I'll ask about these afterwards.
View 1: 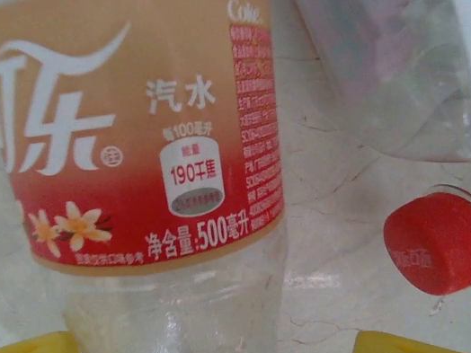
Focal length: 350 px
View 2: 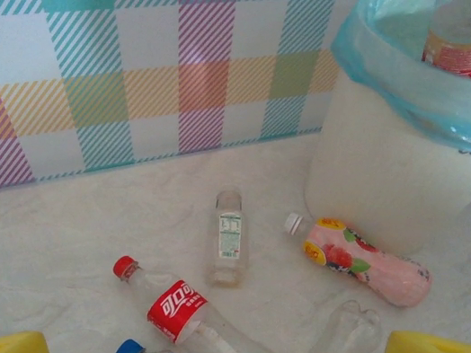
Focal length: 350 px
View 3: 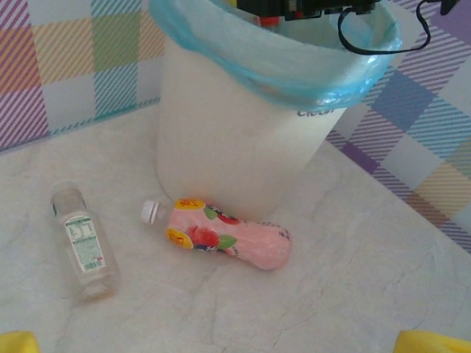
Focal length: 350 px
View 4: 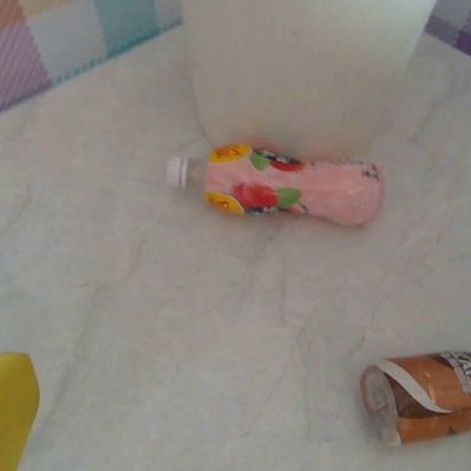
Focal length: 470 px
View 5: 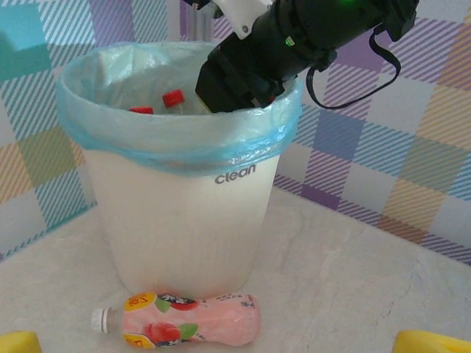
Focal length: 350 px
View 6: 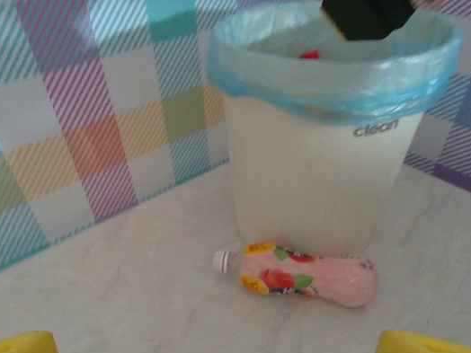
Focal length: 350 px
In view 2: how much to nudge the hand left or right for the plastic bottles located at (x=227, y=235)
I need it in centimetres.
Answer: 2.0 cm to the right
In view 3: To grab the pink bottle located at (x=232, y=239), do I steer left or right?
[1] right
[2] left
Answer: [1]
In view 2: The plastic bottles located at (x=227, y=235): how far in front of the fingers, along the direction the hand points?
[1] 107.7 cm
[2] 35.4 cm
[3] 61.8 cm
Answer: [2]
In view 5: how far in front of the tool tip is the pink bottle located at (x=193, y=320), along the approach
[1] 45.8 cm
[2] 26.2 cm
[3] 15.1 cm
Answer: [2]
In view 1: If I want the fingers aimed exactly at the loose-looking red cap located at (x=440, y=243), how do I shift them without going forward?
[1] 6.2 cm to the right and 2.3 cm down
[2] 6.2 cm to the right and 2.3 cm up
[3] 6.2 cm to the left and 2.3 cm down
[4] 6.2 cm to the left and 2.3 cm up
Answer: [2]
